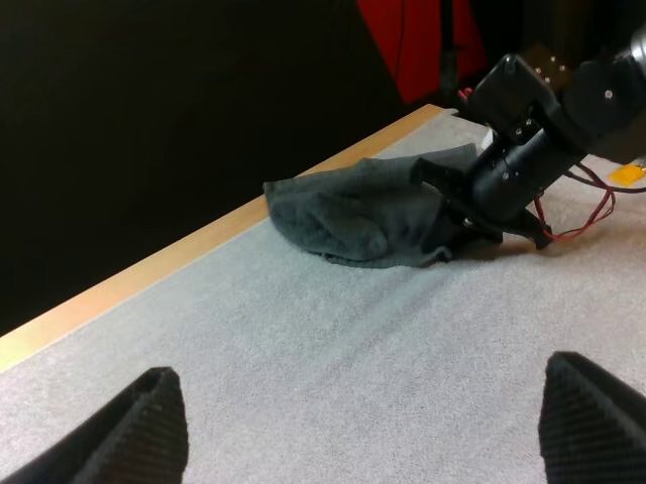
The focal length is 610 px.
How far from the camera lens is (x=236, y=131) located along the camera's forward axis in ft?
3.73

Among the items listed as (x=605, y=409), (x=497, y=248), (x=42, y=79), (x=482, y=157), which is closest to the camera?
(x=605, y=409)

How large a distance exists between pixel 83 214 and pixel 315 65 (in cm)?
50.8

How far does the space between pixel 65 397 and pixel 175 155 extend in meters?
0.59

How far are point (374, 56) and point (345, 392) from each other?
921mm

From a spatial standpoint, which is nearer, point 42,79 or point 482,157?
point 482,157

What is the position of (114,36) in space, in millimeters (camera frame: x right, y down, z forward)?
(-330, -323, 925)

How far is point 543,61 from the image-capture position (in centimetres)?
50.5

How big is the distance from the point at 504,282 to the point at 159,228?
0.68 meters

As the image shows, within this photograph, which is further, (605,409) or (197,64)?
(197,64)

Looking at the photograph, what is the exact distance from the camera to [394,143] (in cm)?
83.2

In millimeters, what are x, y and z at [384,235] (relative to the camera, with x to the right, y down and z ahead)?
(52, -19, 659)

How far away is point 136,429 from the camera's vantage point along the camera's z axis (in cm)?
8.4

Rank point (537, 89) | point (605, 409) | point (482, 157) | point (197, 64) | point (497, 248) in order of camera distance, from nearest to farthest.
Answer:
point (605, 409)
point (537, 89)
point (482, 157)
point (497, 248)
point (197, 64)

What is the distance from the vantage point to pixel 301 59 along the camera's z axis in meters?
1.16

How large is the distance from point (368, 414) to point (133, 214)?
2.336 ft

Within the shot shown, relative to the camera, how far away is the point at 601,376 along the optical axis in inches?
3.65

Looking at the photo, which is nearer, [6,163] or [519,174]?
[519,174]

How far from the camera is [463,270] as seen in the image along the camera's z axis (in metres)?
0.61

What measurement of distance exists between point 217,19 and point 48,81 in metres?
0.29

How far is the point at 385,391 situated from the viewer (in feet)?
1.69

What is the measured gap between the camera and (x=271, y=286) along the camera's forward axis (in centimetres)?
64.1

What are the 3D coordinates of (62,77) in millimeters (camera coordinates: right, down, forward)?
(-397, -256, 900)
